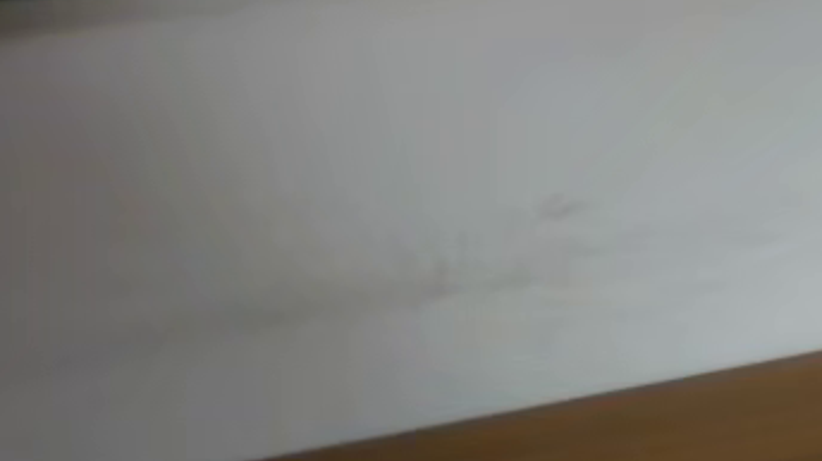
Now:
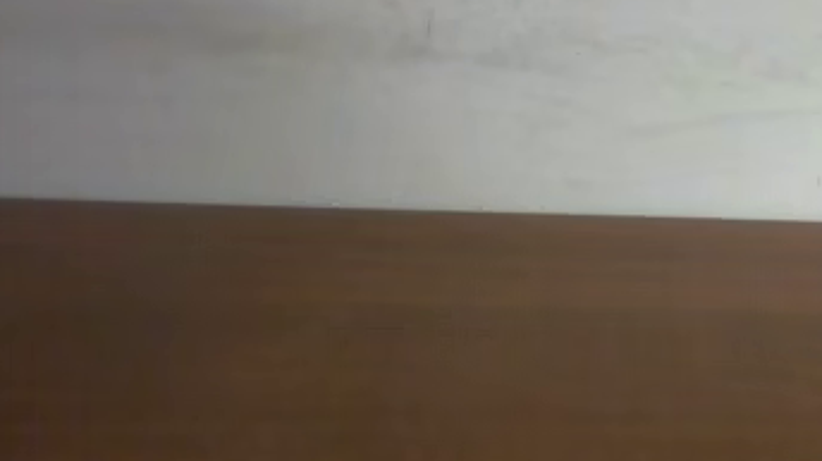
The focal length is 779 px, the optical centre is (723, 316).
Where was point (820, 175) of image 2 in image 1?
[804, 312]
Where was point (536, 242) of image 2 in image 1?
[567, 430]
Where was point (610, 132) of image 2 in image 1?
[612, 318]
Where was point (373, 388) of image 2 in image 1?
out of view
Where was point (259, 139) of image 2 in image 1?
[314, 391]
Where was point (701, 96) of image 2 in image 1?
[684, 271]
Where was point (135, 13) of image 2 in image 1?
[198, 313]
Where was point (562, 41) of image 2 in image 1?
[555, 254]
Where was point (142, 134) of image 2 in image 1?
[216, 409]
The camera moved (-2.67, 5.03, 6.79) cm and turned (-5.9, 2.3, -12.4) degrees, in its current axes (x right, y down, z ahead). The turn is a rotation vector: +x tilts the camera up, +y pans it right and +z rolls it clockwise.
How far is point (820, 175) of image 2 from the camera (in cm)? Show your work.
In image 1: (804, 312)
Lens distortion: small
Without the rotation = (804, 312) rotated by (5.9, -2.3, 12.4) degrees = (781, 246)
Shift in y = 246 − 175 = 71 px
Pixels from centre = 246 − 316 = -70 px
Depth = (focal length × move down − pixels from centre × move ahead) / shift = (779 × 5.03 − (-70) × 6.79) / 71 = (3918.37 − (-475.3)) / 71 = 4393.67 / 71 = 61.9 cm
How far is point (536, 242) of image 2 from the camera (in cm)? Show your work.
In image 1: (567, 430)
Lens distortion: small
Without the rotation = (567, 430) rotated by (5.9, -2.3, 12.4) degrees = (523, 311)
Shift in y = 311 − 242 = 69 px
Pixels from centre = 311 − 316 = -5 px
Depth = (focal length × move down − pixels from centre × move ahead) / shift = (779 × 5.03 − (-5) × 6.79) / 69 = (3918.37 − (-33.95)) / 69 = 3952.32 / 69 = 57.3 cm
